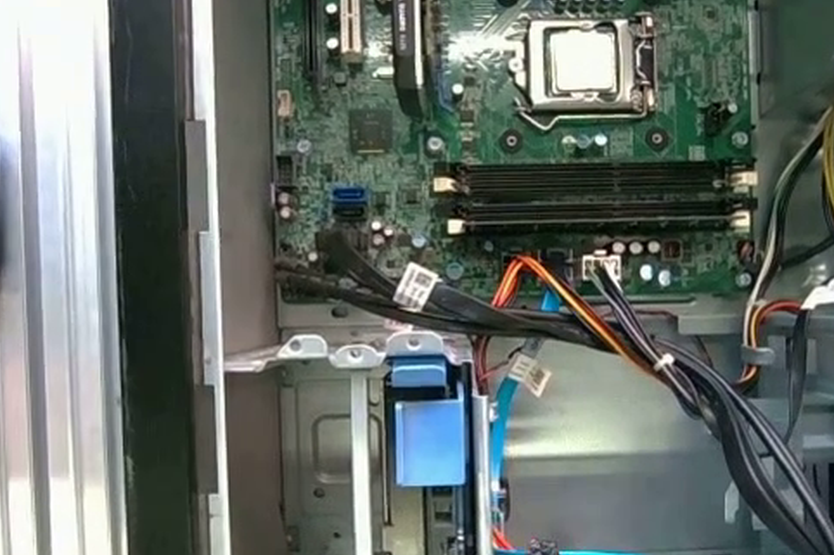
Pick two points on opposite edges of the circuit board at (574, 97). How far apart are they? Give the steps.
True span: about 24.5 cm
Edges: (275, 97), (750, 97)
Span in pixels = 750 - 275 = 475 px
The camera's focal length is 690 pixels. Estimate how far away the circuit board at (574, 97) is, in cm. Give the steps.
Depth = focal length * true span / span in pixels = 690 * 24.5 / 475 = 35.6 cm
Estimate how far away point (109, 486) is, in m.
0.367
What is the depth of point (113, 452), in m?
0.366
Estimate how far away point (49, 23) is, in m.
0.359
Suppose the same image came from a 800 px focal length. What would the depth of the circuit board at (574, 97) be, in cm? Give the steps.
Depth = focal length * true span / span in pixels = 800 * 24.5 / 475 = 41.3 cm
